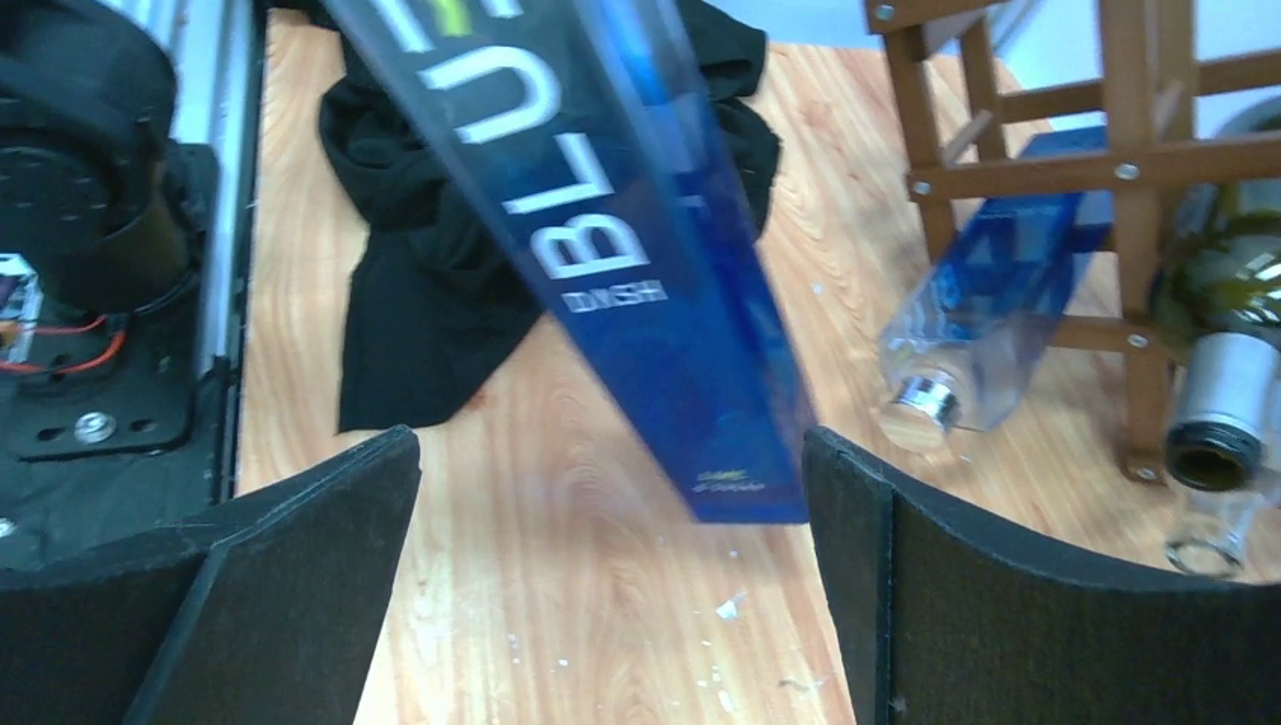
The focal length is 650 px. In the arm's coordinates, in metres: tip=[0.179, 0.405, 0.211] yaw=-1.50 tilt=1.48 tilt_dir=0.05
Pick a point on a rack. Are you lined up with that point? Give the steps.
Rack: at (1154, 162)
Spot straight below the gripper: (520, 628)
Gap right in the picture ~ 0.271 m
Gap up in the picture ~ 0.193 m
Picture right, in the arm's axes = (cos(yaw), sin(yaw)) = (cos(-1.50), sin(-1.50)) = (0.071, -0.997)
Picture up, in the arm's axes = (-sin(yaw), cos(yaw)) = (0.997, 0.071)
Move = gap right * picture right + gap up * picture up = 0.271 * (0.071, -0.997) + 0.193 * (0.997, 0.071) = (0.212, -0.256) m
Goal = tip + move = (0.179, 0.405) + (0.212, -0.256) = (0.391, 0.149) m
Length of the move = sqrt(0.212**2 + (-0.256)**2) = 0.332 m
Lined up (within 0.02 m)? 0.332 >= 0.02, so no
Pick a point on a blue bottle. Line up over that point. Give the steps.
Blue bottle: at (549, 91)
Spot straight below the gripper: (520, 628)
Gap right in the picture ~ -0.025 m (as if seen from straight overhead; perspective puts the point's pixel right of the landing spot)
Gap up in the picture ~ 0.074 m
Picture right, in the arm's axes = (cos(yaw), sin(yaw)) = (cos(-1.50), sin(-1.50)) = (0.071, -0.997)
Picture up, in the arm's axes = (-sin(yaw), cos(yaw)) = (0.997, 0.071)
Move = gap right * picture right + gap up * picture up = -0.025 * (0.071, -0.997) + 0.074 * (0.997, 0.071) = (0.072, 0.030) m
Goal = tip + move = (0.179, 0.405) + (0.072, 0.030) = (0.251, 0.435) m
Length of the move = sqrt(0.072**2 + 0.030**2) = 0.078 m
Lined up already (within 0.02 m)? 0.078 >= 0.02, so no
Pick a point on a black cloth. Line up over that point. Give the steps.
Black cloth: at (441, 310)
Spot straight below the gripper: (520, 628)
Gap right in the picture ~ -0.063 m
Gap up in the picture ~ 0.164 m
Picture right, in the arm's axes = (cos(yaw), sin(yaw)) = (cos(-1.50), sin(-1.50)) = (0.071, -0.997)
Picture up, in the arm's axes = (-sin(yaw), cos(yaw)) = (0.997, 0.071)
Move = gap right * picture right + gap up * picture up = -0.063 * (0.071, -0.997) + 0.164 * (0.997, 0.071) = (0.159, 0.074) m
Goal = tip + move = (0.179, 0.405) + (0.159, 0.074) = (0.338, 0.479) m
Length of the move = sqrt(0.159**2 + 0.074**2) = 0.175 m
Lined up already (within 0.02 m)? 0.175 >= 0.02, so no
